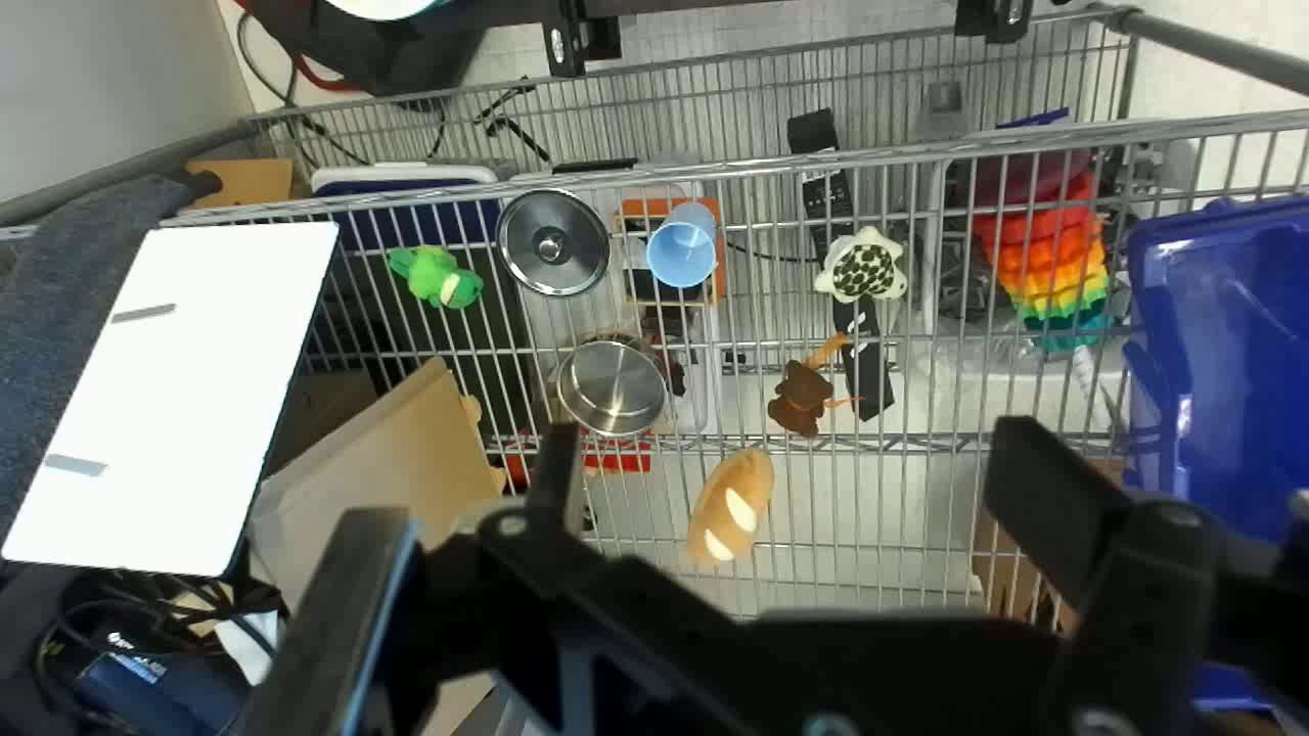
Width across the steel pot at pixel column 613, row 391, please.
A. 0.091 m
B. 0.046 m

A. 0.091 m

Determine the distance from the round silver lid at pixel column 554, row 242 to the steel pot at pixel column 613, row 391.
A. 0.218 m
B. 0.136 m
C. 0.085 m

B. 0.136 m

